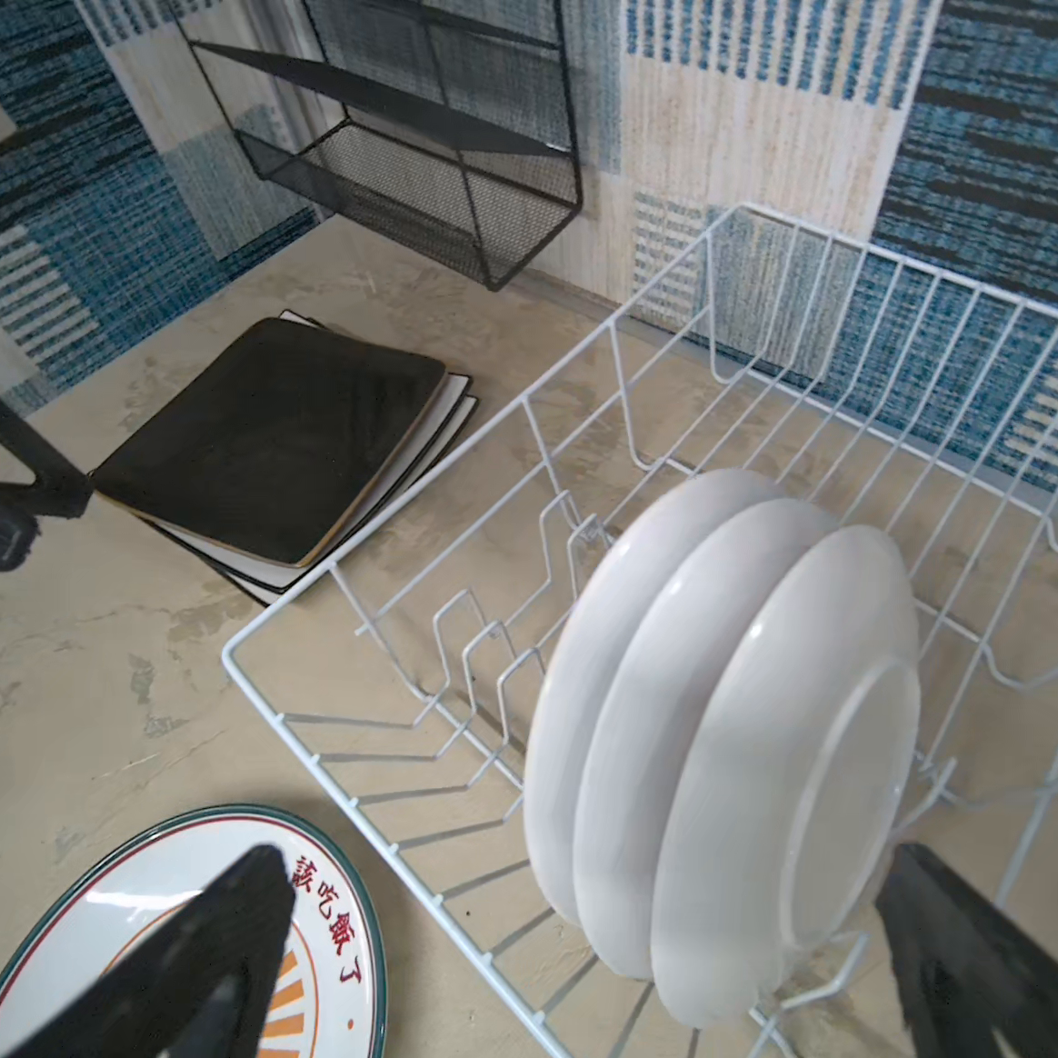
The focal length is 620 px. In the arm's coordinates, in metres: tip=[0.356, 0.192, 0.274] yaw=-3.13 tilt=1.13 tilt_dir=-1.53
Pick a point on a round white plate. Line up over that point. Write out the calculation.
Round white plate: at (800, 759)
Where the gripper would land: (612, 997)
Offset right in the picture ≈ 0.067 m
Offset up in the picture ≈ 0.052 m
Picture right, in the arm's axes = (cos(yaw), sin(yaw)) = (cos(-3.13), sin(-3.13)) = (-1.000, -0.012)
Picture up, in the arm's axes = (-sin(yaw), cos(yaw)) = (0.012, -1.000)
Move = offset right × picture right + offset up × picture up = 0.067 × (-1.000, -0.012) + 0.052 × (0.012, -1.000) = (-0.066, -0.053) m
New position = tip + move = (0.356, 0.192) + (-0.066, -0.053) = (0.290, 0.139) m
Length of the move = √((-0.066)² + (-0.053)²) = 0.085 m
Lined up before the move (within 0.02 m)? 0.085 ≥ 0.02, so no
